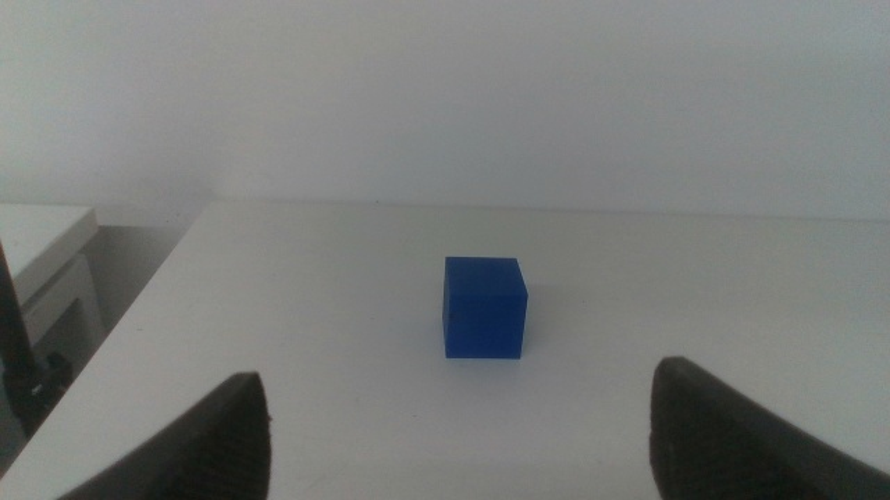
Please tell me the depth of the blue cube as seen from the camera. Tell me briefly.
About 38.8 cm.
How broad is the blue cube? Tell me briefly.
I'd estimate 5.0 cm.
